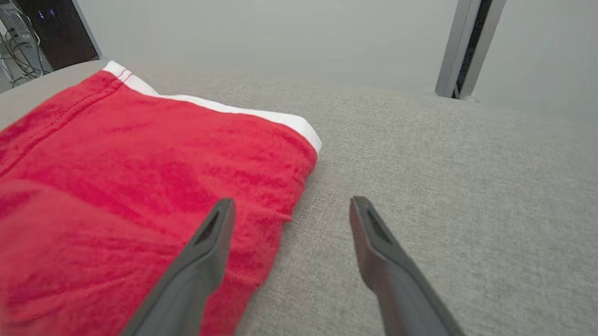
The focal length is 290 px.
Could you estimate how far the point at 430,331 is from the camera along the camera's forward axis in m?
0.060

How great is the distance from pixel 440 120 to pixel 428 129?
24 mm

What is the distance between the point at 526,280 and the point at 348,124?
0.174m

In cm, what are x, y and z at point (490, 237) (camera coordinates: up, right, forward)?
(-3.8, 10.3, 15.4)

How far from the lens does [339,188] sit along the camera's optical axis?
7.66 inches

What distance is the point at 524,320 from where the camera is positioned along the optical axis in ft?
0.396

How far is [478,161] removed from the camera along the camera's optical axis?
20.7 centimetres

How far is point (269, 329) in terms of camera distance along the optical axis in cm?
12.5

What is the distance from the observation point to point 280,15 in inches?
23.47

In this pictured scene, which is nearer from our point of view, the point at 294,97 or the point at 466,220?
the point at 466,220

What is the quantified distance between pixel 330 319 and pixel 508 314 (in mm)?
78

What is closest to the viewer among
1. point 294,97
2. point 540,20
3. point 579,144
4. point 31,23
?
point 579,144

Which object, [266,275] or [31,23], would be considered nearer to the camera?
[266,275]

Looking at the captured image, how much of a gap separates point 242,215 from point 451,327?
96 mm

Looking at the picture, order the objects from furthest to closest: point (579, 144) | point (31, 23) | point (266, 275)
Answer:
point (31, 23) > point (579, 144) > point (266, 275)

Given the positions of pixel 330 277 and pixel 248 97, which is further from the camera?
pixel 248 97

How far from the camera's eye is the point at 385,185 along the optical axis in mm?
193

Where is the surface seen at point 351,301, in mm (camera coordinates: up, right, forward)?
(-63, 24, 132)

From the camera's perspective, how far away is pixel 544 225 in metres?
0.158

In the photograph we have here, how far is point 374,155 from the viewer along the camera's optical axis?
0.727 feet

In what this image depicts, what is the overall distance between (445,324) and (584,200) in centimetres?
18.1

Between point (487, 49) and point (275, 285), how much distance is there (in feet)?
1.827

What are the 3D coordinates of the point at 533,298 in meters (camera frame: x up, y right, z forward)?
(-0.060, 0.107, 0.127)
